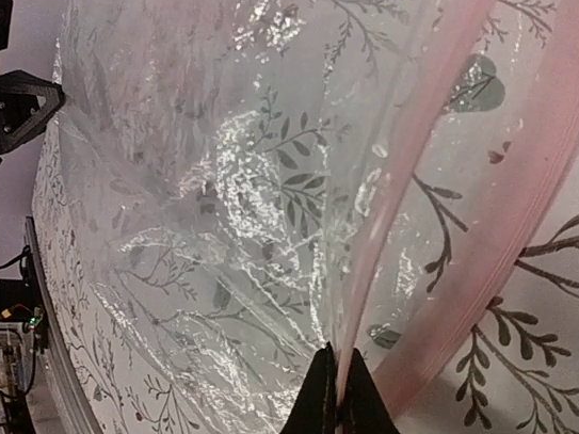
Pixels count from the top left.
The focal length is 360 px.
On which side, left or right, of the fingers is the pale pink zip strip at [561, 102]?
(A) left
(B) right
(B)

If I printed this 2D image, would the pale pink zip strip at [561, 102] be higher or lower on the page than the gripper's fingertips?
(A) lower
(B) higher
(B)

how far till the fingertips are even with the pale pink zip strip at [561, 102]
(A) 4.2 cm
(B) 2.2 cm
(B)

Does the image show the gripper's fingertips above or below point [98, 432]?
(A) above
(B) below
(A)

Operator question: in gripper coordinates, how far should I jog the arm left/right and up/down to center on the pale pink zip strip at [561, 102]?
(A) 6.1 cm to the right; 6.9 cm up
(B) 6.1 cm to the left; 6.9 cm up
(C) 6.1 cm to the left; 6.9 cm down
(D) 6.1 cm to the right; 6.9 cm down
(A)

